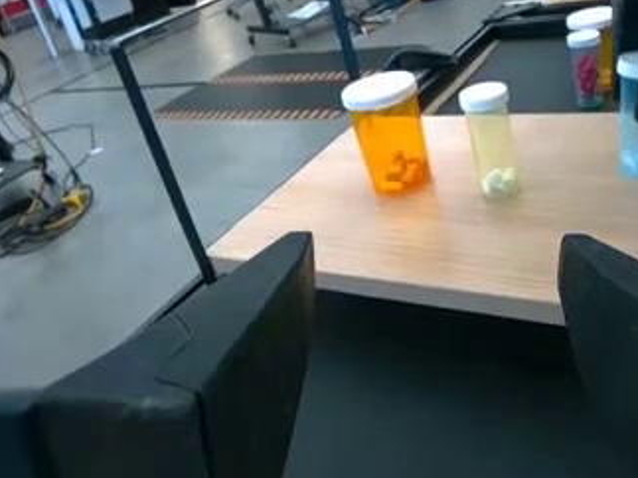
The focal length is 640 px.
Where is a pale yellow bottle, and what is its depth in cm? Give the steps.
Position in the image: (482, 99)
Edges: (482, 83), (495, 199)
Size in pixels = sqrt((495 - 482)^2 + (199 - 83)^2) = 117 px
Actual size: about 6.5 cm
Depth = focal length * actual size / size in pixels = 640 * 6.5 / 117 = 35.6 cm
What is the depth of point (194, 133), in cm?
266.0
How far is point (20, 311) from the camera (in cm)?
178.1
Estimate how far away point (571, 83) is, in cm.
56.1
